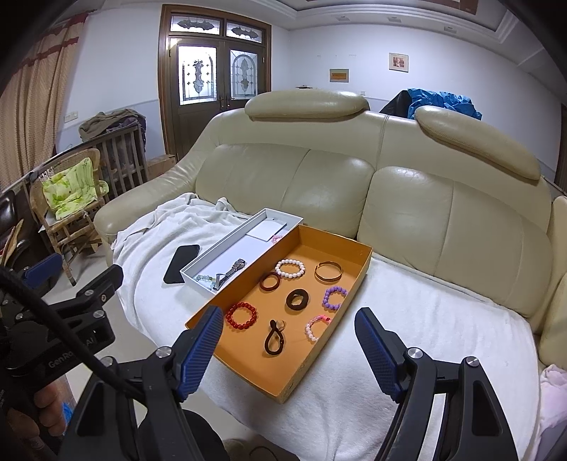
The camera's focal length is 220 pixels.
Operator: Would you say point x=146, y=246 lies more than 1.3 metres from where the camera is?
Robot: no
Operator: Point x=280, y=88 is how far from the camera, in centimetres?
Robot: about 343.9 centimetres
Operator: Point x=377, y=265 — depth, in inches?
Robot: about 20.5 inches
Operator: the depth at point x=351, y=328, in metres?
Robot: about 0.373 metres
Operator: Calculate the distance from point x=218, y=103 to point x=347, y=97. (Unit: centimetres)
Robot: about 292.4 centimetres
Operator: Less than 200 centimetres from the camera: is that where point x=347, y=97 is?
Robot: yes
